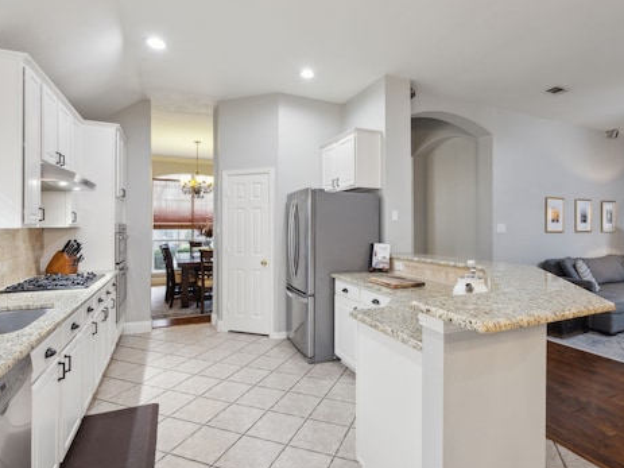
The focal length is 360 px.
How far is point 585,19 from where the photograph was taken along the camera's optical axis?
2690 mm

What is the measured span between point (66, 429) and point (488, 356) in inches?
88.5

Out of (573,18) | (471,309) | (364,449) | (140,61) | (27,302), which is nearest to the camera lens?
(471,309)

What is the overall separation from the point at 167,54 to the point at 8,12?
1347 mm

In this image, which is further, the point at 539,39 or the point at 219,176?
the point at 219,176

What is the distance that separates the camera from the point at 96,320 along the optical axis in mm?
2810

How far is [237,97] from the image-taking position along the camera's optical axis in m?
4.56

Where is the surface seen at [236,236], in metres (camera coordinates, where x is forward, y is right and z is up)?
(4.62, -0.93, -0.03)

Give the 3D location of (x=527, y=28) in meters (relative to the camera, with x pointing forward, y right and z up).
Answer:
(2.85, 1.78, 1.68)

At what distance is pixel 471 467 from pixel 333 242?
2539 millimetres

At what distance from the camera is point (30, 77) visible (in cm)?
238

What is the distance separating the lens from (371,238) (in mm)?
3811

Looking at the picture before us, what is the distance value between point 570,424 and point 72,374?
315 centimetres

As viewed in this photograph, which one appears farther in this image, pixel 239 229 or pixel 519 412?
pixel 239 229

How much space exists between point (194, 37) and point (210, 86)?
1070 mm

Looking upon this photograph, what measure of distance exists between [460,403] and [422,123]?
5.35 meters

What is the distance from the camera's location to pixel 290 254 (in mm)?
4097

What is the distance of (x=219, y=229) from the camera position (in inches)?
189

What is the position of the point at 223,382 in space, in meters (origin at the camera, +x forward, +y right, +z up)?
(3.17, -0.75, -1.27)

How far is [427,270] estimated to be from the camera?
309cm

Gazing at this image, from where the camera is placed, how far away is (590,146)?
5.53 meters

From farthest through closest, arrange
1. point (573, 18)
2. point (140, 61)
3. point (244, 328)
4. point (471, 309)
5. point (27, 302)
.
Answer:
point (244, 328)
point (140, 61)
point (573, 18)
point (27, 302)
point (471, 309)

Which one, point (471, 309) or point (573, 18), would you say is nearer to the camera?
point (471, 309)
